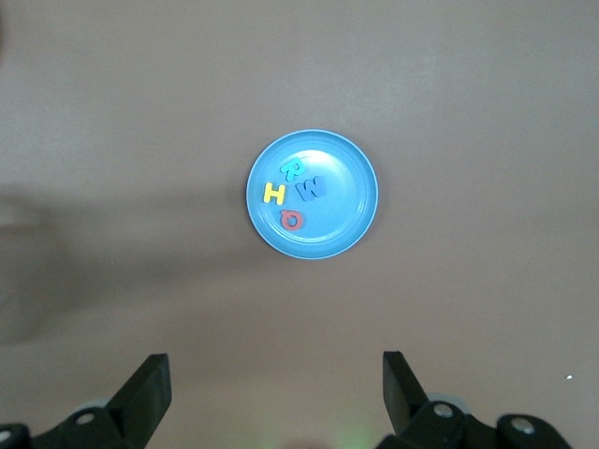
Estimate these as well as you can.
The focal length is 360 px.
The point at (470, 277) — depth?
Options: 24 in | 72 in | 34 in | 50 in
24 in
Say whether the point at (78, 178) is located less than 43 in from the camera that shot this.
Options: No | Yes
Yes
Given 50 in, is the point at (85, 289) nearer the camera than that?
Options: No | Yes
Yes
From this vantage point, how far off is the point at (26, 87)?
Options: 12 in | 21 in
21 in
